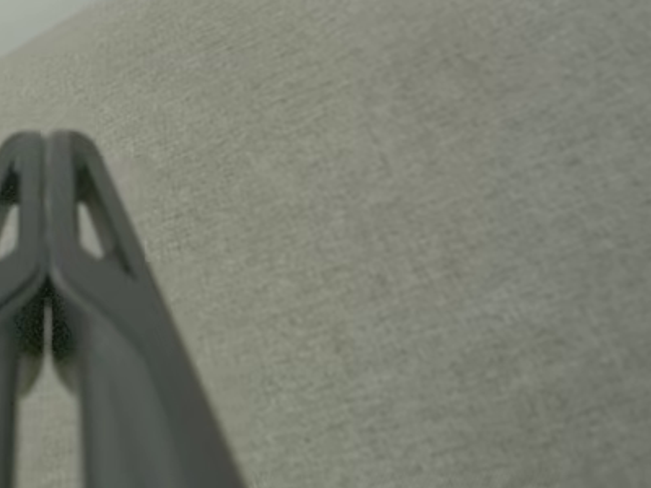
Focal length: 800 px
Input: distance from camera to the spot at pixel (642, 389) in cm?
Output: 21.6 centimeters.
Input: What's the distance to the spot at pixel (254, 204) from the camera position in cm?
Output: 28.5 centimeters.
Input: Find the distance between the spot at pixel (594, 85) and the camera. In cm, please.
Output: 26.7 centimeters.
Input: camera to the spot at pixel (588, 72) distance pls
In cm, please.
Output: 27.0 centimeters.
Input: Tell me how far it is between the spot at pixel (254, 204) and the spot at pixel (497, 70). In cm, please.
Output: 8.8 centimeters.
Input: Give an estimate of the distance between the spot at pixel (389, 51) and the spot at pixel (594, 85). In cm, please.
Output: 7.0 centimeters.
